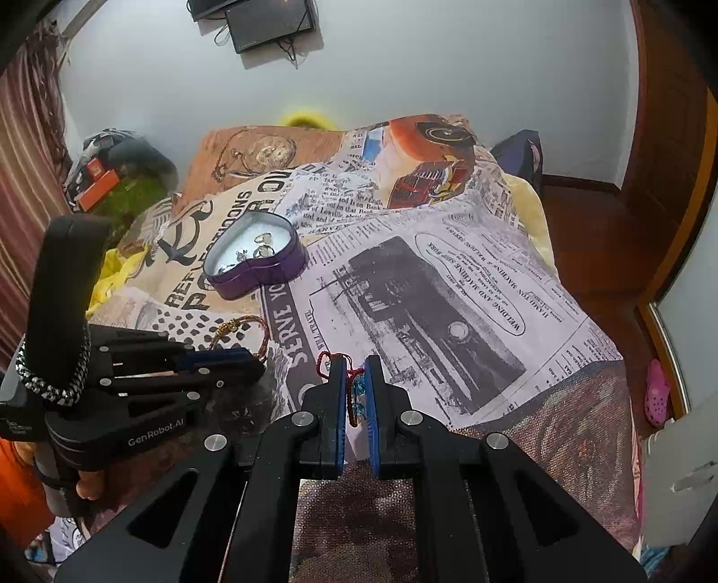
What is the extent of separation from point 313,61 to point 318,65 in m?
0.032

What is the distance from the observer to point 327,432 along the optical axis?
0.243ft

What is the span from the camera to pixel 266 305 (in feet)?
0.773

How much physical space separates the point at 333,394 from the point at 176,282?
28.7cm

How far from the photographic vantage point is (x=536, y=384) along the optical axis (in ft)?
0.431

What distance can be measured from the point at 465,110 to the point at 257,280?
141.6cm

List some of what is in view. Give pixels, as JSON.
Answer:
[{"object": "pink shoe", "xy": [658, 394]}]

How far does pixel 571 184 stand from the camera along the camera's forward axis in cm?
126.5

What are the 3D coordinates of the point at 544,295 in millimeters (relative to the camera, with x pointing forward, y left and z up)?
(176, -150, 1)

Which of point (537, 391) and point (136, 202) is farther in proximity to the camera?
point (136, 202)

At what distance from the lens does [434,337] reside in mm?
171

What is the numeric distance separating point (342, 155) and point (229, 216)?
0.334 metres

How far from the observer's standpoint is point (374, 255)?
0.801 ft

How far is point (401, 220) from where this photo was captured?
11.11 inches

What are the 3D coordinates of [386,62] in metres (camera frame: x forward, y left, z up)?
(0.947, -0.174, 1.104)

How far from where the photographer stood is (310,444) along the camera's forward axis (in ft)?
0.230

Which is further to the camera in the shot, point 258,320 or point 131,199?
point 131,199

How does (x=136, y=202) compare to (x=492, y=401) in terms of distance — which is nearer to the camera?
(x=492, y=401)
